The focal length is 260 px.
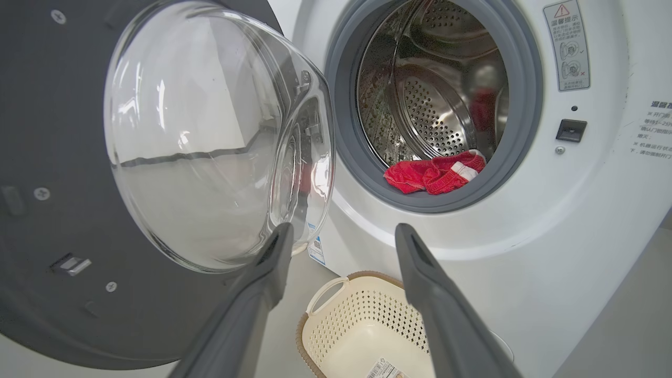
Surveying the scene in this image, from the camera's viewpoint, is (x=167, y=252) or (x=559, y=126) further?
(x=559, y=126)

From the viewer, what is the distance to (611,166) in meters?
0.234

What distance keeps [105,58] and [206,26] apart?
9.0cm

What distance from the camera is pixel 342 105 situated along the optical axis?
1.609ft

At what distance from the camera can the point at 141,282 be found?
20.0cm

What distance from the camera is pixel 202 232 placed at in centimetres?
23.6

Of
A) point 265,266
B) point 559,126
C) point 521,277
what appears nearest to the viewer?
point 265,266

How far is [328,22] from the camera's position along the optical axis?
0.401 m

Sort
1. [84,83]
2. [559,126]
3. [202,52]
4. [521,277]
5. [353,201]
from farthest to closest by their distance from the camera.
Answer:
[353,201]
[521,277]
[559,126]
[202,52]
[84,83]

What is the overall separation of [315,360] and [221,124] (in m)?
0.481

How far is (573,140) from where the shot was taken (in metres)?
0.259

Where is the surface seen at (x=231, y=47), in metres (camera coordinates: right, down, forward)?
(-0.096, -0.152, 0.235)

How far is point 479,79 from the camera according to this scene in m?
0.600

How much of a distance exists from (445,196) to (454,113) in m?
0.395

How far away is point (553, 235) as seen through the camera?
29.8 centimetres

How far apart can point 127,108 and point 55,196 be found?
75 millimetres

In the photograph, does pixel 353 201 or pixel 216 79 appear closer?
pixel 216 79

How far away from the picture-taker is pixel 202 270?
24.9cm

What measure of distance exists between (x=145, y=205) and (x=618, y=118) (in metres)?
0.416

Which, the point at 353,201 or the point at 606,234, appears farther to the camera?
the point at 353,201

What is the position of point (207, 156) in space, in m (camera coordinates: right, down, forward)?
(-0.113, -0.048, 0.228)

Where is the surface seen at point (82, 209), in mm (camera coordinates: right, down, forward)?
(-162, -1, 159)

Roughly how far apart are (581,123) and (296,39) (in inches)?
17.01
